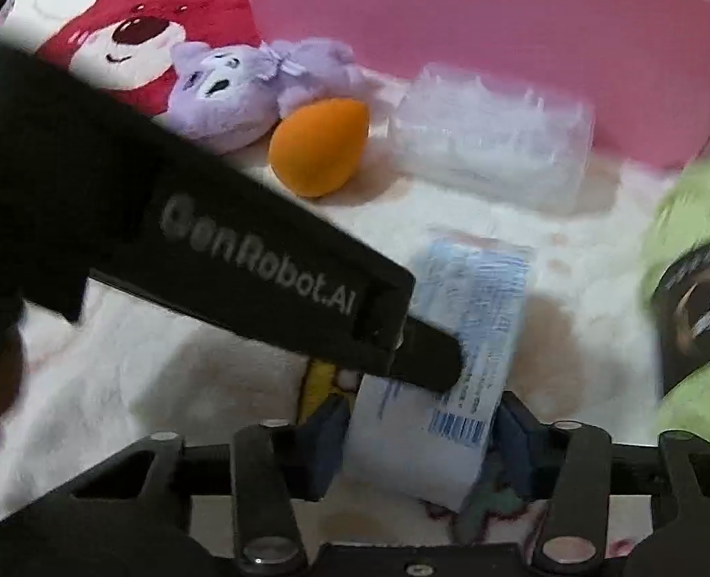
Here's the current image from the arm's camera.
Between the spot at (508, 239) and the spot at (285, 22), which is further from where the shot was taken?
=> the spot at (285, 22)
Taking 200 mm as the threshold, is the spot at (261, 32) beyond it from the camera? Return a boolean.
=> true
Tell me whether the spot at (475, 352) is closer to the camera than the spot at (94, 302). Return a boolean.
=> true
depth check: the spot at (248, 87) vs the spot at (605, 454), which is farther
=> the spot at (248, 87)
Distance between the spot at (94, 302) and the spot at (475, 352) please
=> about 164 mm
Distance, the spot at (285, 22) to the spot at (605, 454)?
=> about 290 mm
